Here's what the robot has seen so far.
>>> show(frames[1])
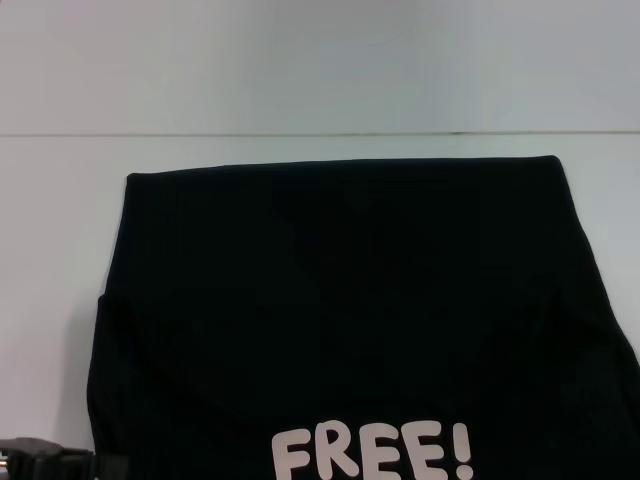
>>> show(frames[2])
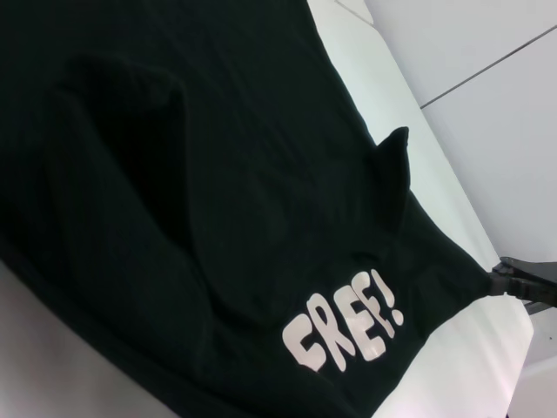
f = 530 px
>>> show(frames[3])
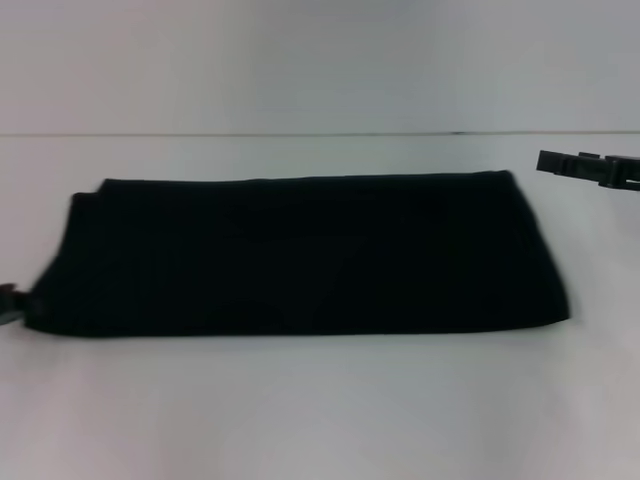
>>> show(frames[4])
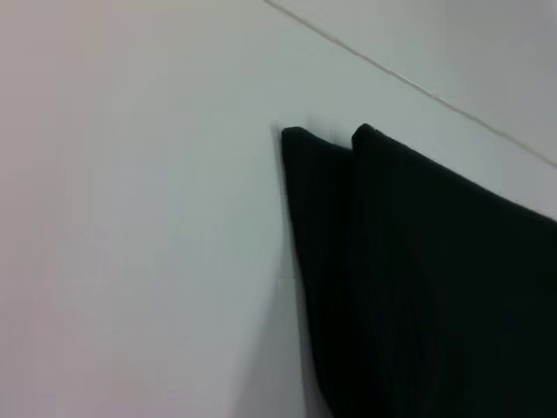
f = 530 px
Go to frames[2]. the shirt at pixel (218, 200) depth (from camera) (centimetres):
31.8
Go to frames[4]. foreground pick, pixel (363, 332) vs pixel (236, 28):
pixel (363, 332)
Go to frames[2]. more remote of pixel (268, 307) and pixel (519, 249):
pixel (519, 249)
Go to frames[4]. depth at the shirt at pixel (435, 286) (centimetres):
28.9
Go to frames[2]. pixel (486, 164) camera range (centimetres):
90.4
